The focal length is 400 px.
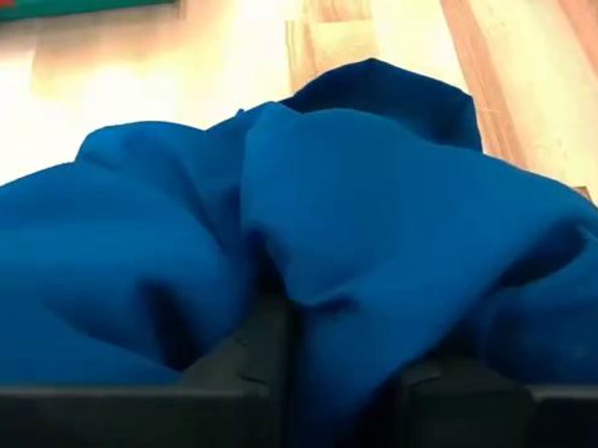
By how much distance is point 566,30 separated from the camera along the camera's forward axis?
25.0 cm

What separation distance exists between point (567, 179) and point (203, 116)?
0.195m

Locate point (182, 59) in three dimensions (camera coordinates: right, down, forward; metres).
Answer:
(-0.072, -0.101, 0.244)

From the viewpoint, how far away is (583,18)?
25.3 centimetres

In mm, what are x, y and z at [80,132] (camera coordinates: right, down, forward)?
(-125, -52, 224)

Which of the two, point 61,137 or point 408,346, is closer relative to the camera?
point 408,346

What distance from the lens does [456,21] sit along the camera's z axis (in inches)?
9.97

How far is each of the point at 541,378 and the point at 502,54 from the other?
0.217m

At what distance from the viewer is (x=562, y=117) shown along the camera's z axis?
0.740 ft

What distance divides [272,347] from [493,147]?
0.636 ft

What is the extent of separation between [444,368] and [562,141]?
20.6 cm

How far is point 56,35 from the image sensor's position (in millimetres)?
253

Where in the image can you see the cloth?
[350,237]

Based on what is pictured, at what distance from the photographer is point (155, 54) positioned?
0.807ft

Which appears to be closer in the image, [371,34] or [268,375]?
[268,375]

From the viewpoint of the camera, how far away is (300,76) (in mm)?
238

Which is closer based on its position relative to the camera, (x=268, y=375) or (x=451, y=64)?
(x=268, y=375)

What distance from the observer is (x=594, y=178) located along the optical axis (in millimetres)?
210
